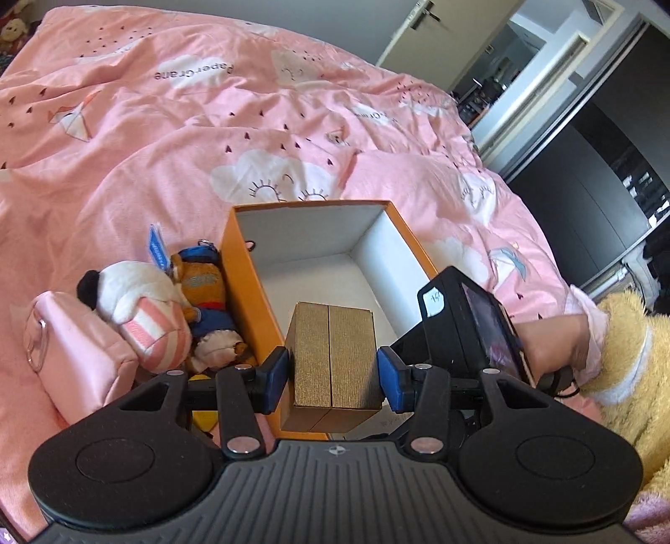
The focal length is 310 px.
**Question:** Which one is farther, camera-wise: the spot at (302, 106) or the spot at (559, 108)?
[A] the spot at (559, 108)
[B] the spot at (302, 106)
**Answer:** A

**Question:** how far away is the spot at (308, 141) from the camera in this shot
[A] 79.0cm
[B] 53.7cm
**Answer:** B

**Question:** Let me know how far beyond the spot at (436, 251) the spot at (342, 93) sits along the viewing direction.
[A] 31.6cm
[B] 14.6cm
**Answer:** A

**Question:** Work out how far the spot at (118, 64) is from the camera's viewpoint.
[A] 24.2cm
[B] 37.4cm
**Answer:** B

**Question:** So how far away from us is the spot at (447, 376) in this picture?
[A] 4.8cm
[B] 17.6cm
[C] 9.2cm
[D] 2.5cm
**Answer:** C

